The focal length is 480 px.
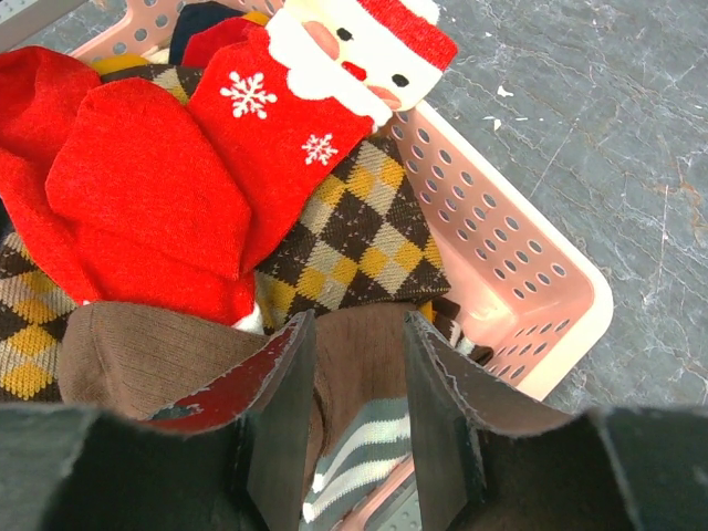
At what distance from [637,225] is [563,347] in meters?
0.152

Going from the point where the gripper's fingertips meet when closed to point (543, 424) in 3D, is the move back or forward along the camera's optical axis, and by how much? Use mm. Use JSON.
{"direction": "back", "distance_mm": 85}

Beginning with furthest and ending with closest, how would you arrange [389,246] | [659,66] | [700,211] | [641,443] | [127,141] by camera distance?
[659,66]
[700,211]
[389,246]
[127,141]
[641,443]

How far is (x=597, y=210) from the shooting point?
11.78 inches

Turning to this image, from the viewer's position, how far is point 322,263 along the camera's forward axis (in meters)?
0.208

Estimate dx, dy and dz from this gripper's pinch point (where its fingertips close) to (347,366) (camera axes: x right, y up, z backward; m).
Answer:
(-0.004, -0.024, -0.044)

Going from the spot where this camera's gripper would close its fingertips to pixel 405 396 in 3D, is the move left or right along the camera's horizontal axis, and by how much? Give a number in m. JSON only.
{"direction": "right", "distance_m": 0.022}

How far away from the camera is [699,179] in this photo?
307mm

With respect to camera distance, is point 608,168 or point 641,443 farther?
point 608,168

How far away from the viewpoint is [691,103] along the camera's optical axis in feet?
1.052

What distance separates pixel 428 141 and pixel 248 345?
12.6 cm

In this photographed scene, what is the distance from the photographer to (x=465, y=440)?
60mm

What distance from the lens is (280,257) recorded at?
0.663ft

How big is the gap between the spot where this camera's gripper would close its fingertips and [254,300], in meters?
0.055

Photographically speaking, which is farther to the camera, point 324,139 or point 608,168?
point 608,168

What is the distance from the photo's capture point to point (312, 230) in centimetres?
20.5

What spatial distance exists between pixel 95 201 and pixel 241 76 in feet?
0.259

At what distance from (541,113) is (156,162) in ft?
0.811

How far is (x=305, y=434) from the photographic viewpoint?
11.8 cm

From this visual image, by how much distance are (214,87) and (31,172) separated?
0.275 feet

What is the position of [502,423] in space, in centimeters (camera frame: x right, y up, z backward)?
(2.1, -2.2, -6.5)

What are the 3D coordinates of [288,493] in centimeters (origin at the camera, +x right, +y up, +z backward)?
(-1.3, -4.5, -9.5)

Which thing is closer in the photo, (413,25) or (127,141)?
(127,141)

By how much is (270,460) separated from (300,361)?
0.035 meters

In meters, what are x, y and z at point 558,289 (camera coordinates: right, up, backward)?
(0.097, -0.011, -0.225)

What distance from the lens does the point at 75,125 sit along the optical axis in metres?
0.195

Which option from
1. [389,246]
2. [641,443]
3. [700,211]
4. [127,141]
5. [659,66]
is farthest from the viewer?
[659,66]
